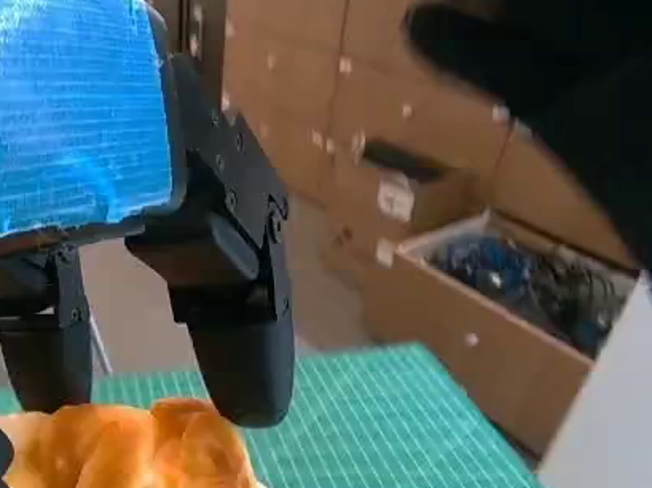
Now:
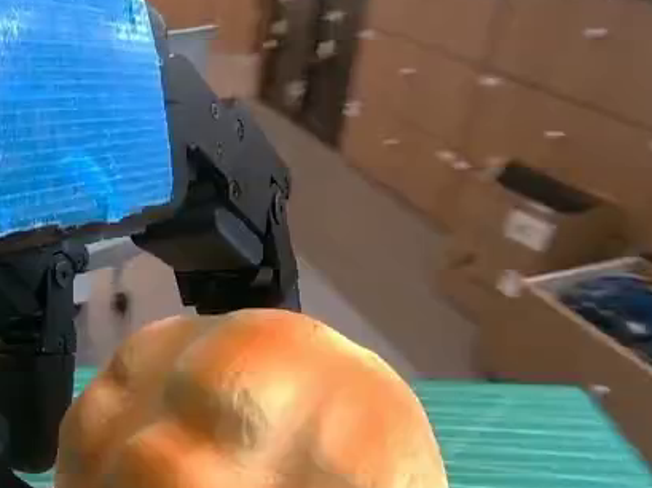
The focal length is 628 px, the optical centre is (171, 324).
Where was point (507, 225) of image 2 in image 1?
[376, 198]
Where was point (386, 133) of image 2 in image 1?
[259, 122]
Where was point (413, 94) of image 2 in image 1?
[279, 84]
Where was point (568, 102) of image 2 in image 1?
[413, 81]
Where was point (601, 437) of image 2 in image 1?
[439, 385]
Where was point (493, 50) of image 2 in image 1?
[343, 37]
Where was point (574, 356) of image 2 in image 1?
[446, 312]
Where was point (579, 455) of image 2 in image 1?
[422, 404]
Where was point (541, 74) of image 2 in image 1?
[387, 56]
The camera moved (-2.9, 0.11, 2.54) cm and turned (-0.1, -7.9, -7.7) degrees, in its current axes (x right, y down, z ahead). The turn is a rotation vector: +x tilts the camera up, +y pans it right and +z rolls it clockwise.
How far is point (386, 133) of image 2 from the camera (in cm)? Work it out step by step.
Same point in image 1: (259, 122)
Lens distortion: small
With the camera's turn undone = (259, 122) rotated by (0.1, 7.9, 7.7) degrees = (377, 134)
Disparity in x = 377 - 386 = -9 px, too small to triangulate
Depth by eye: about 236.3 cm
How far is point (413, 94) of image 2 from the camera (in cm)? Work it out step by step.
Same point in image 1: (279, 84)
Lens distortion: small
With the camera's turn undone = (279, 84) rotated by (0.1, 7.9, 7.7) degrees = (404, 97)
Disparity in x = 404 - 413 = -9 px, too small to triangulate
Depth by eye: about 219.9 cm
